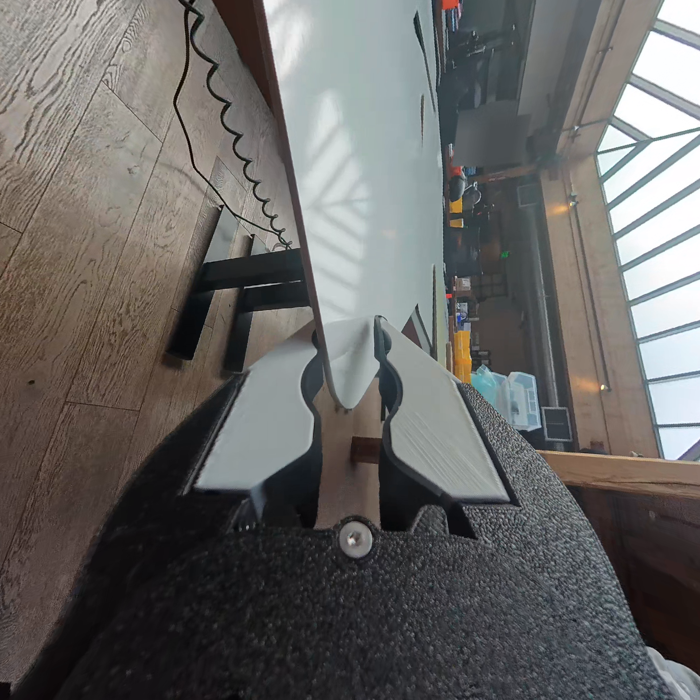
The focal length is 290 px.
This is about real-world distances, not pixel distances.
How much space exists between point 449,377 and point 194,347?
96.0 centimetres

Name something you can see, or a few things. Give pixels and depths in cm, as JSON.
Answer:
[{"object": "white counter", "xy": [356, 197], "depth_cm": 13.8}]

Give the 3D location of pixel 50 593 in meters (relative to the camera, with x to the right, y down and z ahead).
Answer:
(-0.612, 0.498, 0.601)

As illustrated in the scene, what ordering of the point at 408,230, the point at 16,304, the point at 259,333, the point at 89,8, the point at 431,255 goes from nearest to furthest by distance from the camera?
the point at 408,230, the point at 431,255, the point at 16,304, the point at 89,8, the point at 259,333

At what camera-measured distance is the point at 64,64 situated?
645 mm

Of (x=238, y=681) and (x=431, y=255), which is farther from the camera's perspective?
(x=431, y=255)

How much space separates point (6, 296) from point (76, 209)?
244 mm

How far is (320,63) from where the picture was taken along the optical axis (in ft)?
0.339

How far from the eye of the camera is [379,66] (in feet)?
0.581

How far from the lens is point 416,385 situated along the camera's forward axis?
3.65 inches

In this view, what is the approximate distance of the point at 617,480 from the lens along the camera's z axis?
1.646 metres

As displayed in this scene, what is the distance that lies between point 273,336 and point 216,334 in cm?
34.0

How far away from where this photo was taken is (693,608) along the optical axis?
3465 millimetres

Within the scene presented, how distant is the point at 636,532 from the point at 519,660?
6637 mm

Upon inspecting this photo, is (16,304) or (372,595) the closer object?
(372,595)

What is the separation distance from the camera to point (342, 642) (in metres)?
0.041

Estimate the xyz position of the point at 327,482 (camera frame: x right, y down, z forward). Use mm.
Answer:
(-140, 818, 1808)

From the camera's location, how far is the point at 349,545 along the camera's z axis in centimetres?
5.2
